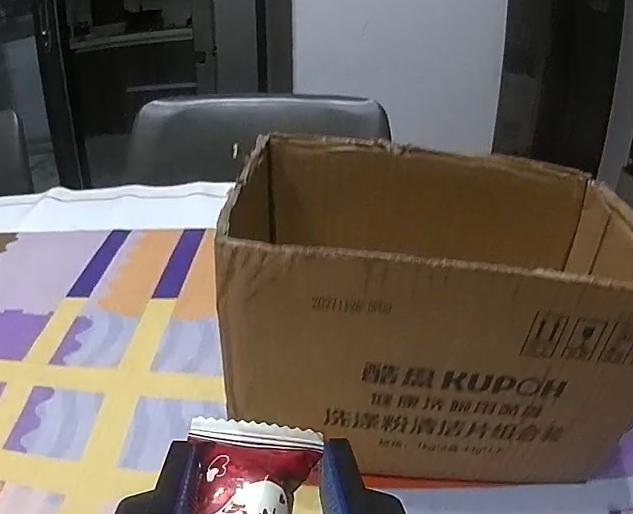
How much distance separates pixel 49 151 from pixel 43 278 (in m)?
1.313

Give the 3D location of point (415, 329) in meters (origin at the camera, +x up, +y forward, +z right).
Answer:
(-0.030, 0.204, 0.042)

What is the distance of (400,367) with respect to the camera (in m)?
0.216

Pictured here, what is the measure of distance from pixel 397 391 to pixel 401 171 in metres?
0.154

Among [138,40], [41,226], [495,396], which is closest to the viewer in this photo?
[495,396]

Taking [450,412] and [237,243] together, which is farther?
[450,412]

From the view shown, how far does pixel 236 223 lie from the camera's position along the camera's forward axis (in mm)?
228

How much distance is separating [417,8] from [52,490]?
1342mm

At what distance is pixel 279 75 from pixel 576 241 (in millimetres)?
1129

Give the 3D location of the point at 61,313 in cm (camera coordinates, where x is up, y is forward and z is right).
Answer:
(-4.5, 39.3, -22.6)

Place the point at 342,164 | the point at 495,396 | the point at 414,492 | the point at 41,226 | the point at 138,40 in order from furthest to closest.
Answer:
1. the point at 138,40
2. the point at 41,226
3. the point at 342,164
4. the point at 414,492
5. the point at 495,396

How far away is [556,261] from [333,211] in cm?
17.3

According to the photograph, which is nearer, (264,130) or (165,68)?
(264,130)

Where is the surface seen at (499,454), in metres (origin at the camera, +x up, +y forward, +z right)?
(-0.106, 0.245, 0.106)

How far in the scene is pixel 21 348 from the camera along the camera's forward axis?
0.348 m

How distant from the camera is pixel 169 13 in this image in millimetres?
3130

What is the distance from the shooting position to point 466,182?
1.045ft

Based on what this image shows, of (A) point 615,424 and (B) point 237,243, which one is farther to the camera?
(A) point 615,424

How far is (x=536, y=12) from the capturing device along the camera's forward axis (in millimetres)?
2987

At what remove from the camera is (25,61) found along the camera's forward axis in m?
1.333

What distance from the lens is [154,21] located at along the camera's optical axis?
10.350ft

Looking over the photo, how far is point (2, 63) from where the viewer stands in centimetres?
132.9

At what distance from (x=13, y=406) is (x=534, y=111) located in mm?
3673
